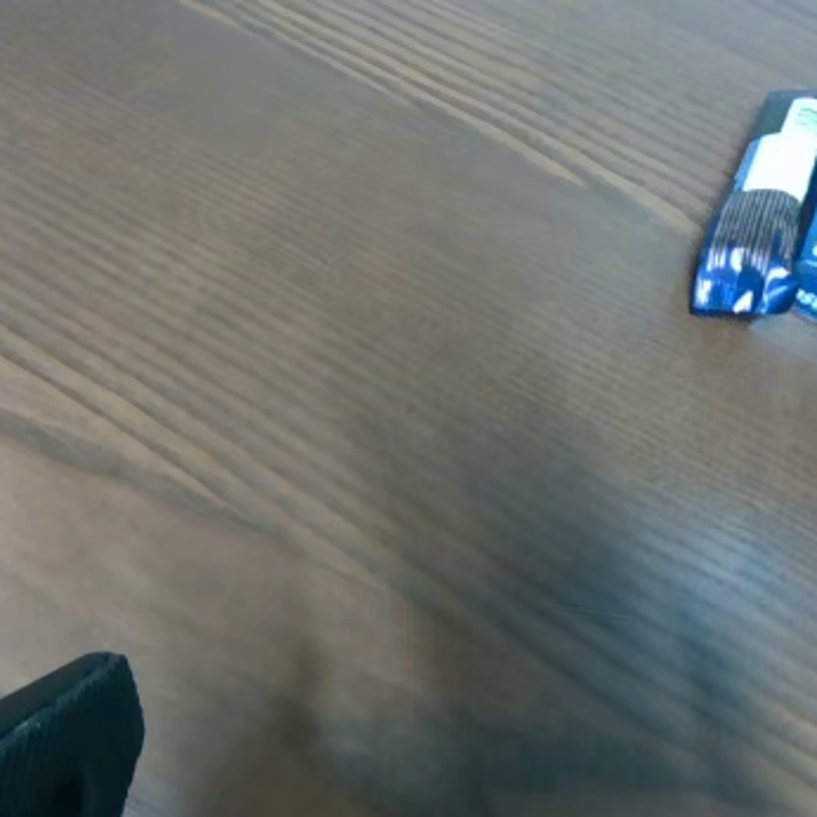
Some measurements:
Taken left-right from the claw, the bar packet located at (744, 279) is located 8.8 cm right.
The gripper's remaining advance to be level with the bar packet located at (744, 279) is 18.3 cm.
